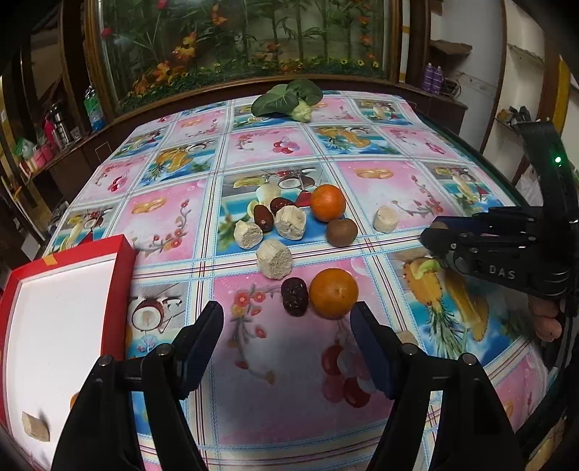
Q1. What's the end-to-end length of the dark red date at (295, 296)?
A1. About 2.7 centimeters

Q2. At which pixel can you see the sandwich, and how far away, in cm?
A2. No sandwich in this image

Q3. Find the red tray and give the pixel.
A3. (119, 286)

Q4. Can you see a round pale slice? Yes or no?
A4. Yes

